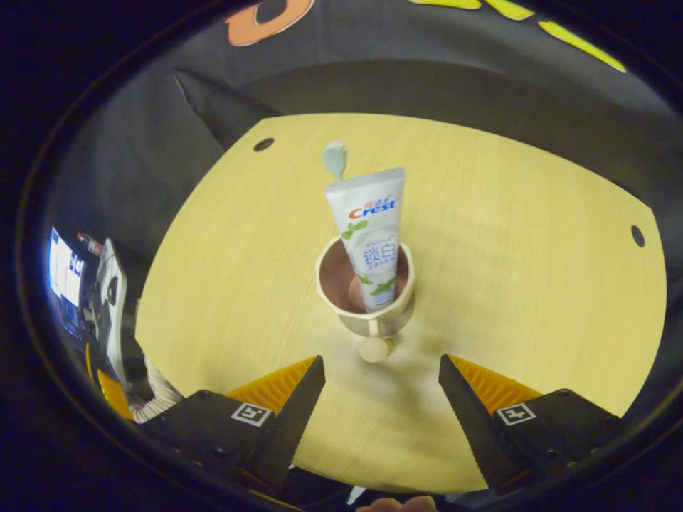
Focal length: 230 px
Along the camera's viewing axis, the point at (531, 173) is 28.8 centimetres out.
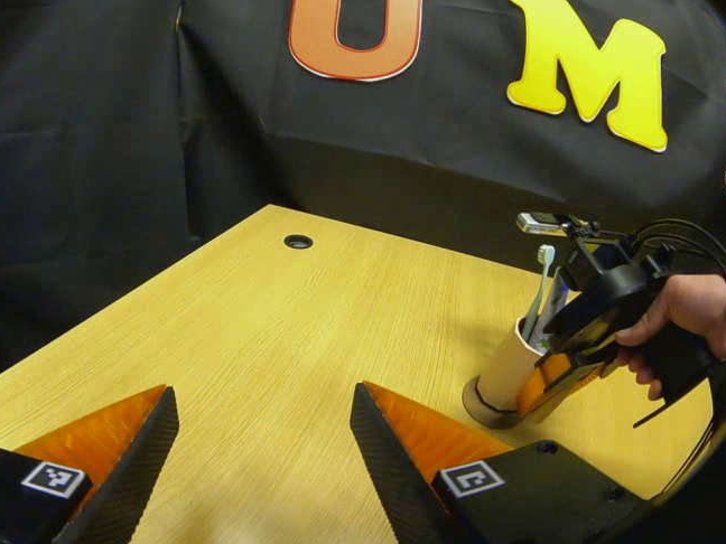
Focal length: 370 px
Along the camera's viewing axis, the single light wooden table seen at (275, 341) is 38.5 centimetres out.
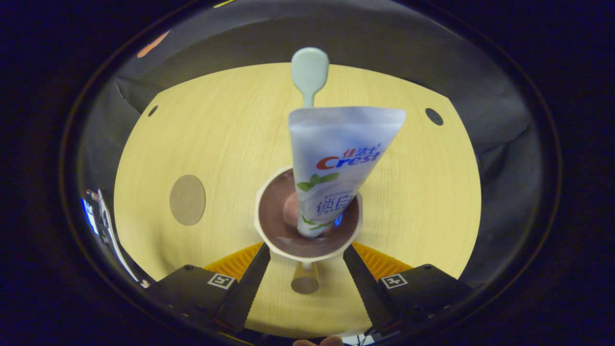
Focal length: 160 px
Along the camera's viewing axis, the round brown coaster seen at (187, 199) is 19.4 centimetres out.
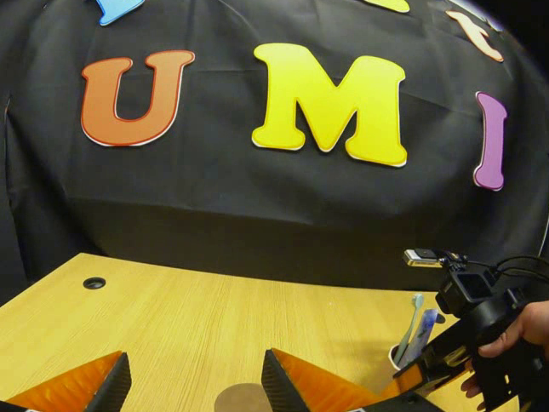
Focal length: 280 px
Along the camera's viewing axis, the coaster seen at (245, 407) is 24.1 centimetres out.
